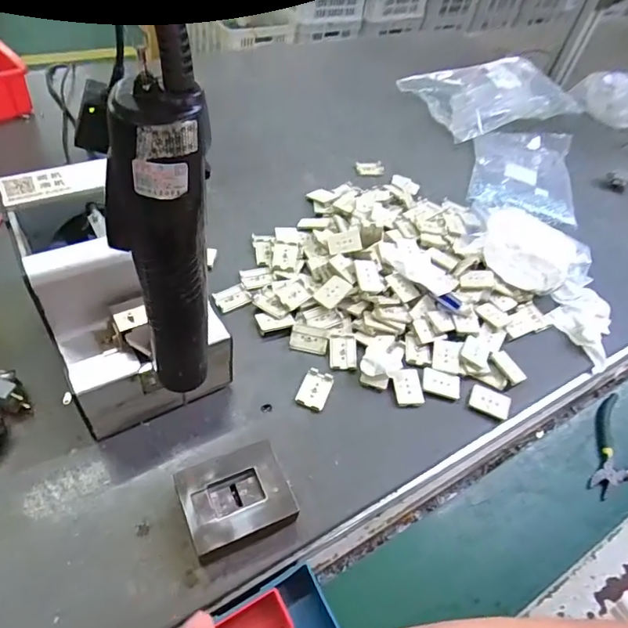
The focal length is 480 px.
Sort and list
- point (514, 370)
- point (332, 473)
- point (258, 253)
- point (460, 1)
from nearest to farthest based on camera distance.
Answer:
point (332, 473), point (514, 370), point (258, 253), point (460, 1)

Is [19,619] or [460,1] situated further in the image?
[460,1]

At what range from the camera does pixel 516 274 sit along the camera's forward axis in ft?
1.905

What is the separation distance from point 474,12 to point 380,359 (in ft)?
7.483

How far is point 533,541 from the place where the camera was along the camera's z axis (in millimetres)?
438

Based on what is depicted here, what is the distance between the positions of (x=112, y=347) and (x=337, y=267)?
253 millimetres

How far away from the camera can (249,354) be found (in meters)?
0.482

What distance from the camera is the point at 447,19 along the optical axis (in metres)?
2.133

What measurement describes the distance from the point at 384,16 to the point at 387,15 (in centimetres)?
1.1

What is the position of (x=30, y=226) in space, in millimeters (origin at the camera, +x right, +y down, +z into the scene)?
(-229, -71, 390)

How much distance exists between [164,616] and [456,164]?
0.668 meters

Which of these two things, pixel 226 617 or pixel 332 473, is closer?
pixel 226 617

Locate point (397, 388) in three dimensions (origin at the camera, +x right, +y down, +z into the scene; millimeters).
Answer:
(82, 74, 475)

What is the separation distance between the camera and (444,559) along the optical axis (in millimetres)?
425

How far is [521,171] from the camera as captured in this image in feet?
2.387

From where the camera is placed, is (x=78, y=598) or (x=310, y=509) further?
(x=310, y=509)

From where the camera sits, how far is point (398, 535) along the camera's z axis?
1.429 feet

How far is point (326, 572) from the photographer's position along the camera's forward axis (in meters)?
0.414

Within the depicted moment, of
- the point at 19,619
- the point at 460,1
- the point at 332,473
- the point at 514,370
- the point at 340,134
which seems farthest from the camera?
the point at 460,1

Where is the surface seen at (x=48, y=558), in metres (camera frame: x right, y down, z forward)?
(-0.191, 0.177, 0.349)

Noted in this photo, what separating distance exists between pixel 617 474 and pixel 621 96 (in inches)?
27.40

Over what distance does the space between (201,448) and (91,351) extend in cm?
12.4

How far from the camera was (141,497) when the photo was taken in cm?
38.6
